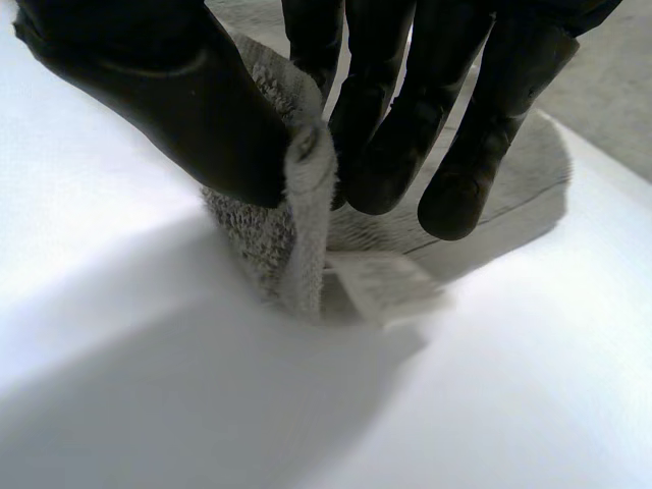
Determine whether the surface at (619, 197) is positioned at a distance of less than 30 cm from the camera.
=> No.
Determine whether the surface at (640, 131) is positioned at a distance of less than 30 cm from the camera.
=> No.
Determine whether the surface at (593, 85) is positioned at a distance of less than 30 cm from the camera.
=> No.
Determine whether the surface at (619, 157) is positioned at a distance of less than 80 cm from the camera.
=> Yes.
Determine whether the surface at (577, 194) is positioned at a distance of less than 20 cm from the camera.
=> No.
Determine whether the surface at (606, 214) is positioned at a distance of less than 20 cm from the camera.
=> No.
